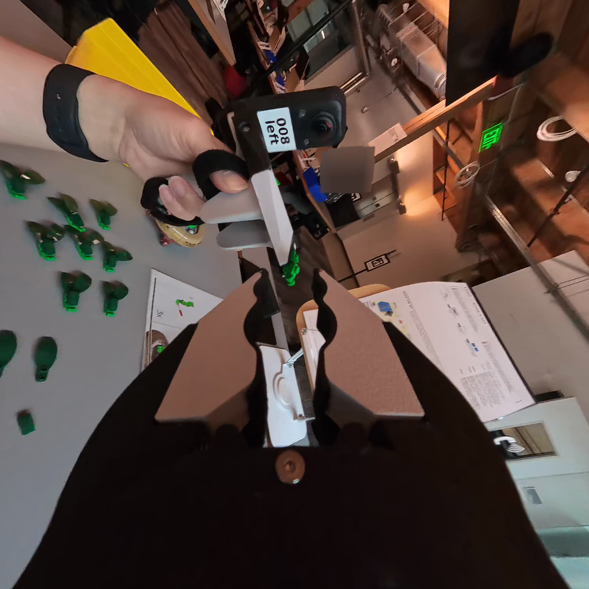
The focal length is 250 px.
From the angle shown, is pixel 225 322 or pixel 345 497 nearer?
pixel 345 497

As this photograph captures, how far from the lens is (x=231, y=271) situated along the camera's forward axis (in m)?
0.634

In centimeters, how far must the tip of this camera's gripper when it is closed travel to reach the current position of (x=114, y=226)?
38.5

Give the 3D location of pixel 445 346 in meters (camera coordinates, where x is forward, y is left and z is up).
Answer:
(0.493, -0.301, -0.104)

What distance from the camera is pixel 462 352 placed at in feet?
1.606

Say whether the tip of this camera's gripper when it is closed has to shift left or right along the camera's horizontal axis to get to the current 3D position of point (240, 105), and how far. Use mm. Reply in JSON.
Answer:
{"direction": "left", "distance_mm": 41}

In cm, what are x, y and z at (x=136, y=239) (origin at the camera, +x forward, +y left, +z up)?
(42.2, 26.9, 9.4)

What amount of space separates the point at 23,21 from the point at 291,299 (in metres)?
2.487

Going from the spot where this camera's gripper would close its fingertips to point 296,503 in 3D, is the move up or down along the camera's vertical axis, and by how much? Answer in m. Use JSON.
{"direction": "down", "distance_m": 0.051}

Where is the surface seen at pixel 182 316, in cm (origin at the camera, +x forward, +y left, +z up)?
(44.0, 20.0, -4.0)

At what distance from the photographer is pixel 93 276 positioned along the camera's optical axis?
336mm

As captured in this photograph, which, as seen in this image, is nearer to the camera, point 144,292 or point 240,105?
point 240,105

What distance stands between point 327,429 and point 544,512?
4717 mm

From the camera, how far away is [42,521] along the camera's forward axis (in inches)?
8.56

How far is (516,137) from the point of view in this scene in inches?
140.05

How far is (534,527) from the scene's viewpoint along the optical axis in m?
3.124

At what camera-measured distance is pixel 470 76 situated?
264.8cm

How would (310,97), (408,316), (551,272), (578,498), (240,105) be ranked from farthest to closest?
(551,272) > (578,498) > (408,316) > (310,97) > (240,105)

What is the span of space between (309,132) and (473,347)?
0.513 m

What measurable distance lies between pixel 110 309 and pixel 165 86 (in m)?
0.504

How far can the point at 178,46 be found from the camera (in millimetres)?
2782

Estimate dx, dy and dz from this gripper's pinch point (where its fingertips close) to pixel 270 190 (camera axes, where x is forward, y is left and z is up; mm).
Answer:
(8, 14, 54)

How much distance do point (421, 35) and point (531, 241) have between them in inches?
139.04

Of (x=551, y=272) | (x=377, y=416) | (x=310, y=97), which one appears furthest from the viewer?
(x=551, y=272)

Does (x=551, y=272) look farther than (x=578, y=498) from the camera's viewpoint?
Yes

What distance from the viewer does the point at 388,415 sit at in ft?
0.209

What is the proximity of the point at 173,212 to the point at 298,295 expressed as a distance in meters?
2.801
